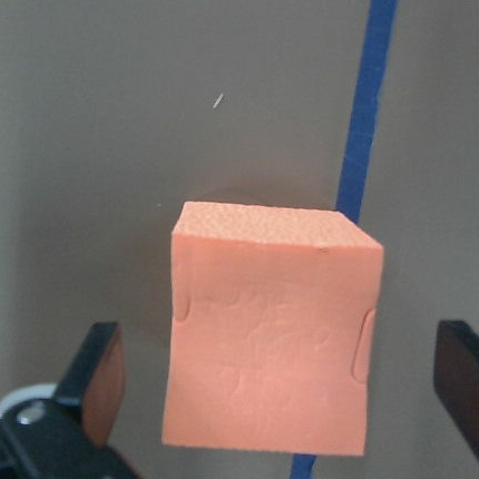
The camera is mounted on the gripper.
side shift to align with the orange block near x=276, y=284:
left 0.1 cm
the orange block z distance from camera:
14.3 cm
